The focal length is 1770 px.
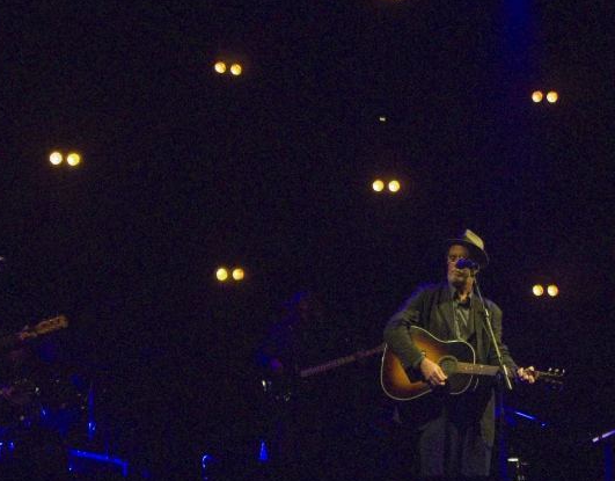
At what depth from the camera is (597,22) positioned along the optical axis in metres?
16.5

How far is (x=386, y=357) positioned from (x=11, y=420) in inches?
129

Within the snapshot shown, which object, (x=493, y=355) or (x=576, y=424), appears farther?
(x=576, y=424)

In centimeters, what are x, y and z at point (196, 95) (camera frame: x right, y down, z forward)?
(-97, -126, 1541)

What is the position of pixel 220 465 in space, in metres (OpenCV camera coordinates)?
(-0.62, 1.60, 12.63)

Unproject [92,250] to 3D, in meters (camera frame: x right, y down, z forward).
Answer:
(-1.82, 0.09, 14.95)

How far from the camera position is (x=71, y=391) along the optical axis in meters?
14.6

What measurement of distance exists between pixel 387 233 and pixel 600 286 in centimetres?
201

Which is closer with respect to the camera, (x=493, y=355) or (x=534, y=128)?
(x=493, y=355)

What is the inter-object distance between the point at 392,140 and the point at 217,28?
2.09 metres

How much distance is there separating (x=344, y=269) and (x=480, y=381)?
17.0 ft

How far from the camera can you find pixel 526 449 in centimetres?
1608

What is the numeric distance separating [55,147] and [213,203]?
1.71 m

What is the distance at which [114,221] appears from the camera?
593 inches

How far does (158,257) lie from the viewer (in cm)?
1539

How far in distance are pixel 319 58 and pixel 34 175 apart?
3.03m

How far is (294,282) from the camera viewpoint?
54.3ft

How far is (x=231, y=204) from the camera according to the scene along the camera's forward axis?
1572 centimetres

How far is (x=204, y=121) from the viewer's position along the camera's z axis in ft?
50.7

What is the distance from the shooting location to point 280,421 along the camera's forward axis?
1552 cm
